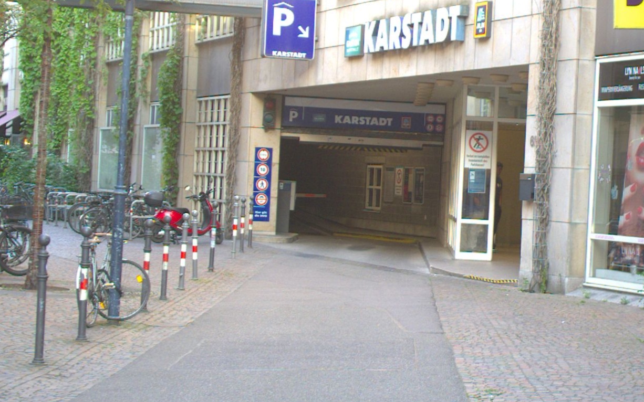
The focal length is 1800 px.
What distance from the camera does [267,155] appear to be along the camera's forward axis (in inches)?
1548

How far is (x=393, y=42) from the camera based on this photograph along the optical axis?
104 ft

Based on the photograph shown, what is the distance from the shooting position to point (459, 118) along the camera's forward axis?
39343 millimetres

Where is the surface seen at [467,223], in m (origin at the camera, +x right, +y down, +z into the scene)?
(2.90, 0.45, 35.71)

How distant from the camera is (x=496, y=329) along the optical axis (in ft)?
61.2

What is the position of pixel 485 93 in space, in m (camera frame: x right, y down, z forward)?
(2.87, -1.87, 31.56)

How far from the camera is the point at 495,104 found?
31.6m

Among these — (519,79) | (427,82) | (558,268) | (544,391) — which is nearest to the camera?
(544,391)

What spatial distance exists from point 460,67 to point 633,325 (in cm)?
987

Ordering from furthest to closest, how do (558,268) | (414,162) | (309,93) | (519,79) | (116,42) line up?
1. (116,42)
2. (414,162)
3. (309,93)
4. (519,79)
5. (558,268)

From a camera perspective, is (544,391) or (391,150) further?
(391,150)

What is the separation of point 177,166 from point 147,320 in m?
24.9

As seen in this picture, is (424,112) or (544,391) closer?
(544,391)

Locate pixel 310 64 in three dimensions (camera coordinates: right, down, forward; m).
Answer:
(-0.23, -2.74, 36.43)

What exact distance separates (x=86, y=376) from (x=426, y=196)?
29528mm

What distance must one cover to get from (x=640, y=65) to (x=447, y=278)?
5497 mm

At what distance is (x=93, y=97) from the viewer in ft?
179

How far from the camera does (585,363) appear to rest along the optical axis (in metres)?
15.4

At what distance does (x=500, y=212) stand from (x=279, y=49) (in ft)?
17.5

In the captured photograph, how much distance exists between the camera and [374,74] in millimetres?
32831

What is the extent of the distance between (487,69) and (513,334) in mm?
10368

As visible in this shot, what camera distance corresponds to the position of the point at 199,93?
44.7 metres

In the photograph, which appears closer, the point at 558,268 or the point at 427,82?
the point at 558,268
